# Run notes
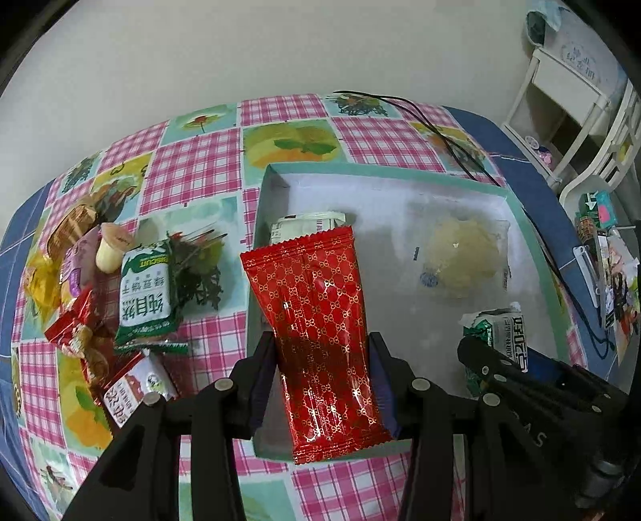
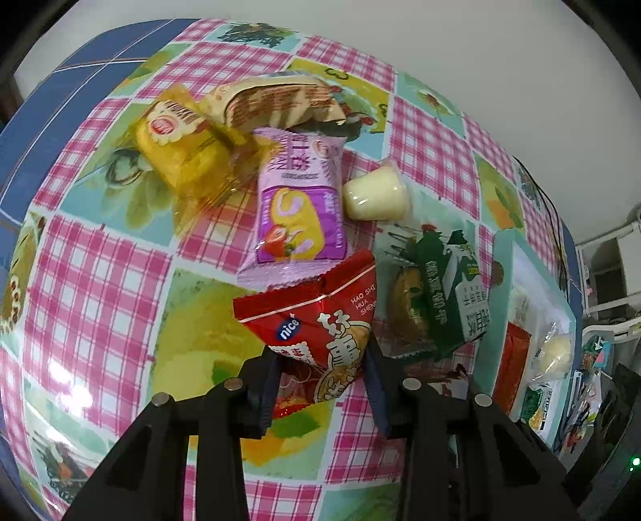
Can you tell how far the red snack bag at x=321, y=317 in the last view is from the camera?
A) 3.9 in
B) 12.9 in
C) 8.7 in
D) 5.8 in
A)

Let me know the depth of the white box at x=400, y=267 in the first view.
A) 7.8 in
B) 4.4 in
A)

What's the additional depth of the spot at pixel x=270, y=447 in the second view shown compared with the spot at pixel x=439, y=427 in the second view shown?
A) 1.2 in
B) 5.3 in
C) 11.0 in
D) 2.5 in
D)

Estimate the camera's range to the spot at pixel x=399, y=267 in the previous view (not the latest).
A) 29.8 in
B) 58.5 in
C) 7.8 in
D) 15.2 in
C)

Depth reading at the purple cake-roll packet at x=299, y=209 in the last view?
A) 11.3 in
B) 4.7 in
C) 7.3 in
B)

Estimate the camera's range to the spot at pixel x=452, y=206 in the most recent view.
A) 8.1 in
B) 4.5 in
A)

